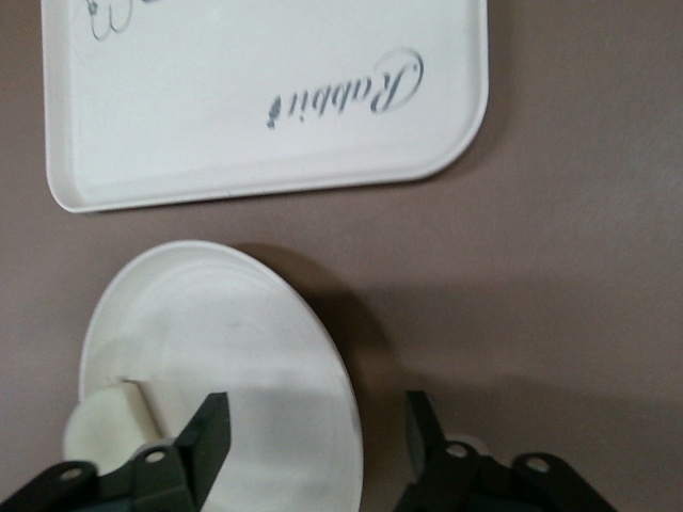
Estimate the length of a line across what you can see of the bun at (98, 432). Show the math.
Actual size ≈ 5.6 cm
Opposite edges: (63, 450), (148, 409)
Apparent size = √((148 - 63)² + (450 - 409)²) = 94 px
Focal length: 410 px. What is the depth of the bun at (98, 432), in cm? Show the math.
Distance from the camera = focal length × actual size / apparent size = 410 × 5.6 / 94 = 24.4 cm
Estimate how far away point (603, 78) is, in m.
0.159
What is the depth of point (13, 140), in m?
0.338
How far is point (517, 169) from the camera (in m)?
0.172
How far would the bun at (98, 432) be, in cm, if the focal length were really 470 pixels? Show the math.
Distance from the camera = focal length × actual size / apparent size = 470 × 5.6 / 94 = 28.0 cm
